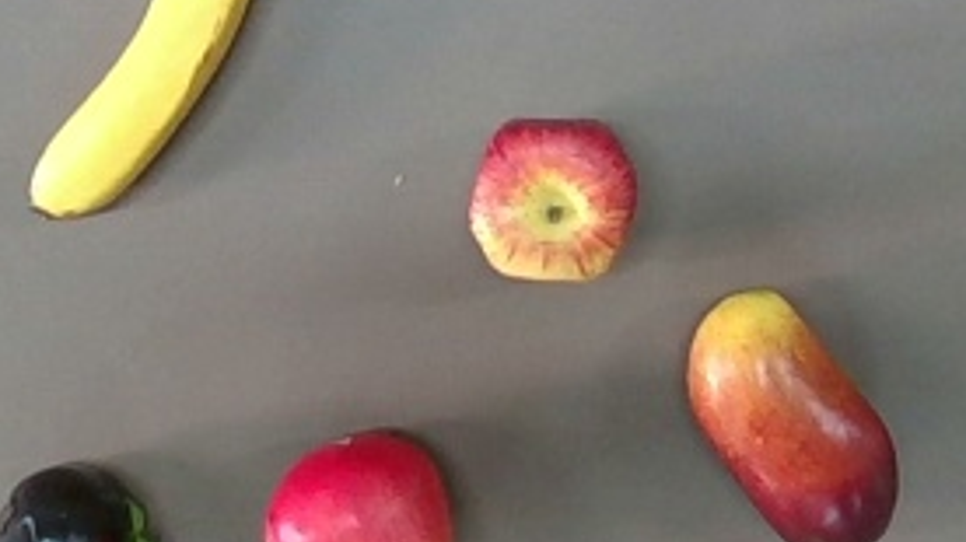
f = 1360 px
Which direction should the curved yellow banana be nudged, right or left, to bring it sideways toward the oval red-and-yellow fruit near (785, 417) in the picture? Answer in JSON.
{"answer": "right"}

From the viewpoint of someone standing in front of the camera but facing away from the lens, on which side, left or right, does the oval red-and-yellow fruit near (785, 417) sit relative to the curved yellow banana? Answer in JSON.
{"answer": "right"}

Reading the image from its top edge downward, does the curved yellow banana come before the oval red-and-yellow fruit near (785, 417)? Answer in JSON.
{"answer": "yes"}

